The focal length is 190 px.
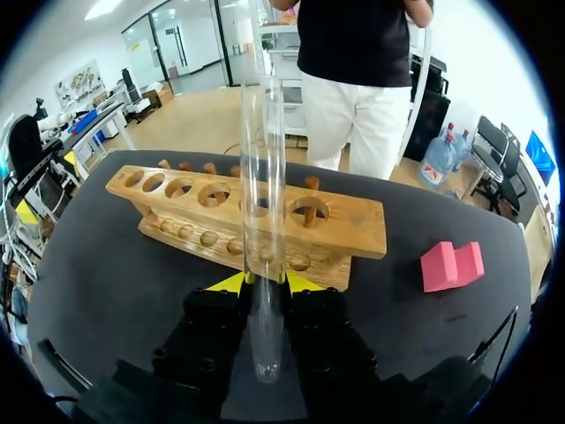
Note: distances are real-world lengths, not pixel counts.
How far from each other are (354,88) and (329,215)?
43.8cm

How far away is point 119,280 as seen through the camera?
15.7 cm

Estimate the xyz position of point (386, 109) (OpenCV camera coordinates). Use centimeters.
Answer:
(29.2, -24.4, 36.3)

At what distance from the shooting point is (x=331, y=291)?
7.9 centimetres

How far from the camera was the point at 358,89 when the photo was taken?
36.0 centimetres

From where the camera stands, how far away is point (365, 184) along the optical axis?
0.728ft

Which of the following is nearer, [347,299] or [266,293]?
[266,293]

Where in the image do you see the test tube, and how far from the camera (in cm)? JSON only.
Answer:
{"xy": [264, 176], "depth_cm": 8.8}

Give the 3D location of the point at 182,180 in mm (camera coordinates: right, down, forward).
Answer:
(-66, -19, 127)

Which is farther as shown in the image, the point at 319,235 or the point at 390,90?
the point at 390,90

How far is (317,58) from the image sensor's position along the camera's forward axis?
342 millimetres

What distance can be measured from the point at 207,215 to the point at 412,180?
164.1 cm

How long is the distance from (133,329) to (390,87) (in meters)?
0.625

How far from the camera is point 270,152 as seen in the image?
8.8 centimetres

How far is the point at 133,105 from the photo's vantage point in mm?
2318

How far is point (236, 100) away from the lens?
2361 millimetres

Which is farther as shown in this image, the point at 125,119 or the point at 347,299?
the point at 125,119

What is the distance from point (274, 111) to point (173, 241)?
0.162 meters
